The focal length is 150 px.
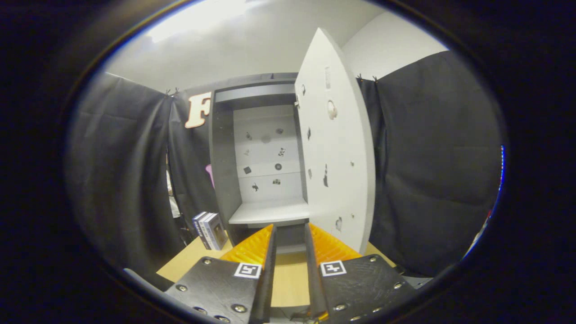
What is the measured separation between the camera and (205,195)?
2.826ft

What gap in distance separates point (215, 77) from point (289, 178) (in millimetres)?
1640

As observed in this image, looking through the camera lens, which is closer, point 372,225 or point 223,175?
point 223,175

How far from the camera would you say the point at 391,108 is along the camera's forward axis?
2.771ft

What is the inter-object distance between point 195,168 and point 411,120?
4.956 ft

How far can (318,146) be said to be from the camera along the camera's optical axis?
34.2 cm

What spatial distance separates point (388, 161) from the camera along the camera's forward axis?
3.126 feet

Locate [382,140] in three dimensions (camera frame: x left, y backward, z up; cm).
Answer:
(-67.5, -93.8, 23.4)

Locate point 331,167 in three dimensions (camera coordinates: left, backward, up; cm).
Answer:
(-7.7, -27.9, 0.1)

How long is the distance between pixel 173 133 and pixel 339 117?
1.109 m

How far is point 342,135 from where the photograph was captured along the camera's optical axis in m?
0.218

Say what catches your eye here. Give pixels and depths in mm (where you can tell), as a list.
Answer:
- round knob [332,109]: 233 mm
- white shelf [270,213]: 591 mm
- wooden table [288,279]
- grey cabinet [222,171]: 534 mm

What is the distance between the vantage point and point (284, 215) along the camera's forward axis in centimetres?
55.3

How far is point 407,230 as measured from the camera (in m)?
0.738

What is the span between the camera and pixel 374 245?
102.8cm

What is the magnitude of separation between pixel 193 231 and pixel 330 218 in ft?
3.517

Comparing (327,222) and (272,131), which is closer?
(327,222)

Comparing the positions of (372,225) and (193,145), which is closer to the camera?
(193,145)
